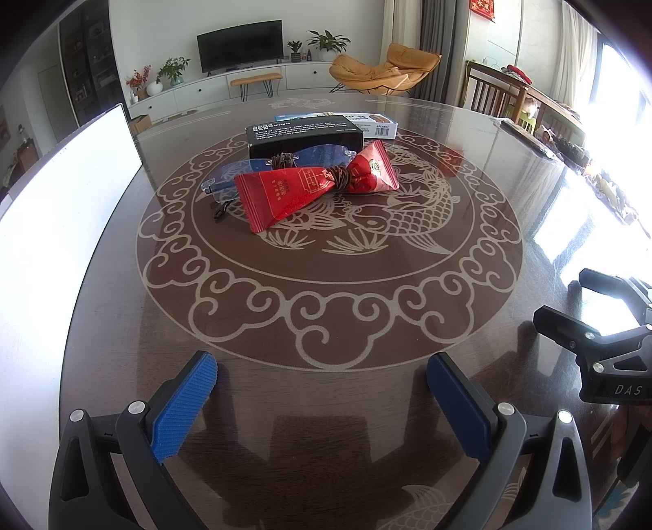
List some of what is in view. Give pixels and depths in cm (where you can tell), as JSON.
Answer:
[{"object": "white board", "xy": [61, 204]}, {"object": "white-blue box", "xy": [358, 122]}, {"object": "round patterned table", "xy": [326, 318], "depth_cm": 13.0}, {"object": "black box", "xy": [303, 134], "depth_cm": 19.1}, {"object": "red foil packet", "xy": [310, 187], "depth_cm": 16.3}]

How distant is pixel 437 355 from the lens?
102mm

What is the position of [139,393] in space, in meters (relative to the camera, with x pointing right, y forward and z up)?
(-0.099, 0.101, -0.060)

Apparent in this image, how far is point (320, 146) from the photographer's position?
18.8 cm

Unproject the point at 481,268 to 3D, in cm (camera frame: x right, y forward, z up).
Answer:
(11.4, 15.0, 1.0)

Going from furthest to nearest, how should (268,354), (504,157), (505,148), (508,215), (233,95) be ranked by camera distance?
(233,95)
(505,148)
(504,157)
(508,215)
(268,354)

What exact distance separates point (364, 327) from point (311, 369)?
3.5cm

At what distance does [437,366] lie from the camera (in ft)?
0.32

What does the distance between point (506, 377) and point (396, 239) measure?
11.5cm

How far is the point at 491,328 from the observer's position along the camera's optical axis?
0.12m

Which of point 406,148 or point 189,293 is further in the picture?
point 406,148

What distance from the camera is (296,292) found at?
139 millimetres

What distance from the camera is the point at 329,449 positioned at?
92mm

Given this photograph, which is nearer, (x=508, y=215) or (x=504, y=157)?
(x=508, y=215)

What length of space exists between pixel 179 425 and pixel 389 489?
91mm

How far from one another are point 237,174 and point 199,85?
9.126 ft

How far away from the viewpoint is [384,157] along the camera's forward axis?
186 millimetres

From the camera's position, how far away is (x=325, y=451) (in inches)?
3.62
